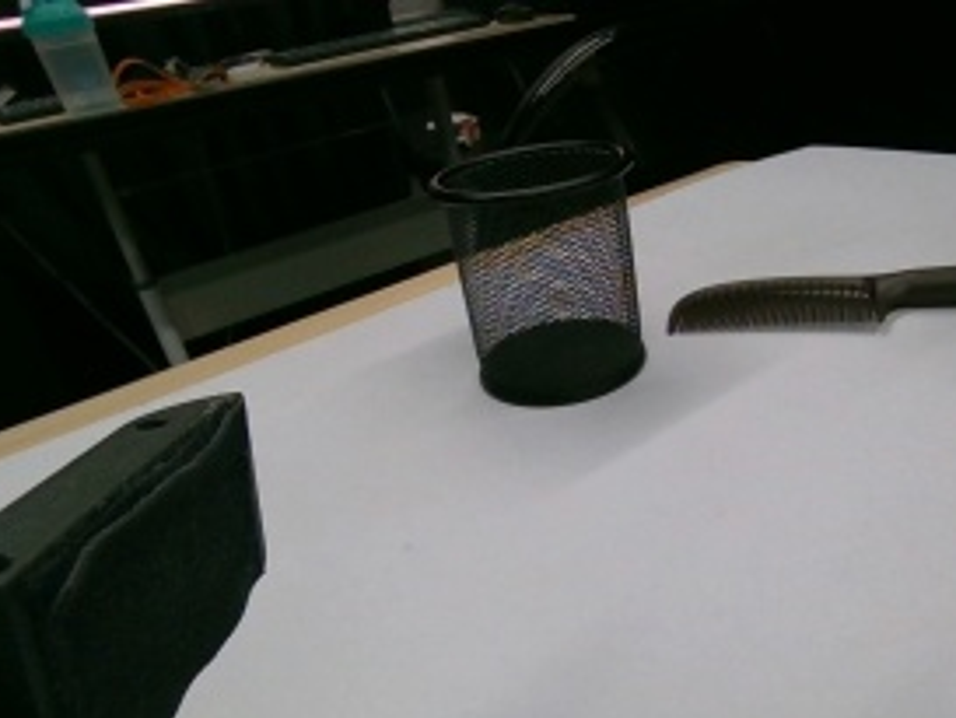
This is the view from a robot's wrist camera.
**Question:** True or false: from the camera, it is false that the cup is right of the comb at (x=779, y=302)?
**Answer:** true

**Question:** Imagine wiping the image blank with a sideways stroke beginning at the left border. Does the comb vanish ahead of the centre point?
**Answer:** no

